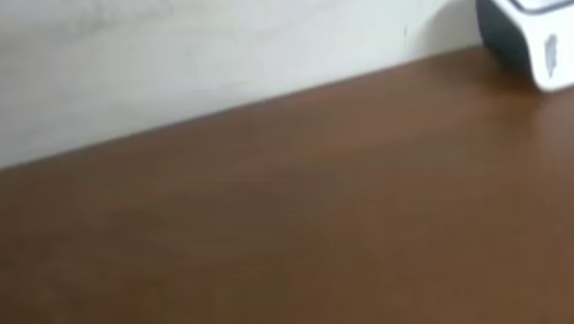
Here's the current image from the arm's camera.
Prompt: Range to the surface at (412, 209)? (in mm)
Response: About 418 mm.

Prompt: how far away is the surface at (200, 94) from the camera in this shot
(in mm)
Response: Approximately 641 mm.

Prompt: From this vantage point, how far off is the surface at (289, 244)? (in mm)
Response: 417 mm from the camera.

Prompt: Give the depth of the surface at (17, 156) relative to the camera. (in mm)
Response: Estimated at 661 mm.

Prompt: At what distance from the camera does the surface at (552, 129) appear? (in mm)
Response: It's 462 mm away.

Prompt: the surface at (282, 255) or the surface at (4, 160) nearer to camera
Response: Looks like the surface at (282, 255).

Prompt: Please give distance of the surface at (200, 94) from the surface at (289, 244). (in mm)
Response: Estimated: 276 mm.

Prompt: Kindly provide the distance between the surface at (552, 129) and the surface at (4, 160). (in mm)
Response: It comes to 561 mm.

